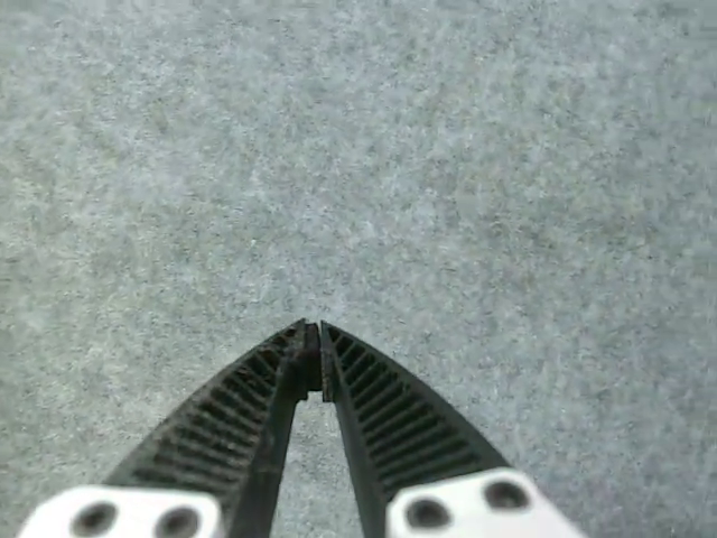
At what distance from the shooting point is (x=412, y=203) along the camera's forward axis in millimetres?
234

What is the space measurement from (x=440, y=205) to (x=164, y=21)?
0.149 meters

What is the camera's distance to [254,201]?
234 mm

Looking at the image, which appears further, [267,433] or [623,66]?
[623,66]

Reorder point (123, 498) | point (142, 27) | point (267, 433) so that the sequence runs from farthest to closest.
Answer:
point (142, 27) → point (267, 433) → point (123, 498)

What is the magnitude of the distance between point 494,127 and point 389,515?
0.194 m

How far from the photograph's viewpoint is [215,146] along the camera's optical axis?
9.14 inches

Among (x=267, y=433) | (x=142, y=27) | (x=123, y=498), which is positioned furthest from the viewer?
(x=142, y=27)

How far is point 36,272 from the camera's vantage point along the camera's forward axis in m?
0.238

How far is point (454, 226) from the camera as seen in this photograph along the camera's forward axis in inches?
9.25

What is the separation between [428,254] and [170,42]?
15.1 cm

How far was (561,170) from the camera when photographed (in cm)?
23.3

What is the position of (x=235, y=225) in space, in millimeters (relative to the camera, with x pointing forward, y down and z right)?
(235, -17, -54)

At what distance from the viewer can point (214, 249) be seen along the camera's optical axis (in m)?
0.236

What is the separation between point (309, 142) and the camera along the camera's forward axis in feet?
0.761

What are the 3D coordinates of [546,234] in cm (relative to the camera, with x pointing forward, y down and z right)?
(23.5, -1.3, 9.0)

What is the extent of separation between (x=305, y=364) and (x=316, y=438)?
0.135 m

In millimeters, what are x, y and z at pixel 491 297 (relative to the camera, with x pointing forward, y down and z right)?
(238, 16, 65)

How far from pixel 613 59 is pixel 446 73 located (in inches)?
2.94

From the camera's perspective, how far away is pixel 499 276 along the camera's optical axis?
0.779 feet

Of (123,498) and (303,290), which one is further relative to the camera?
(303,290)

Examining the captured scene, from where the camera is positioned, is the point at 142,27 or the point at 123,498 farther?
the point at 142,27

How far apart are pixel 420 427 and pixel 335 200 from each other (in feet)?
0.503
